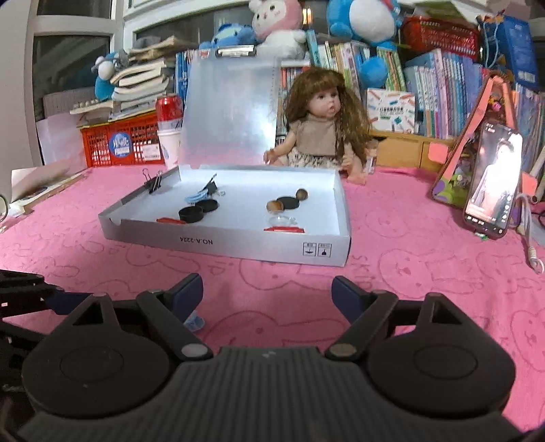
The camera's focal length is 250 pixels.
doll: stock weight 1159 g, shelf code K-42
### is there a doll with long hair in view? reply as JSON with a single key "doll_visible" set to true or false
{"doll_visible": true}

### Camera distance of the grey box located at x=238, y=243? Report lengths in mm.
~243 mm

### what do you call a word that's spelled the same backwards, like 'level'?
It's called a palindrome.

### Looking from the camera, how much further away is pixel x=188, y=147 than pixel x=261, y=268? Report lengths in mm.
~311 mm

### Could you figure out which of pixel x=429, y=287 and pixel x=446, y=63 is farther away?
pixel x=446, y=63

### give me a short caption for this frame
Gripper facing a tray on pink cloth

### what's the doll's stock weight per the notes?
1159 g

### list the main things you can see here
There's a shallow tray with small items in it, a long-haired doll, a phone on a stand, books, plush toys, baskets, a red can and black gripper parts.

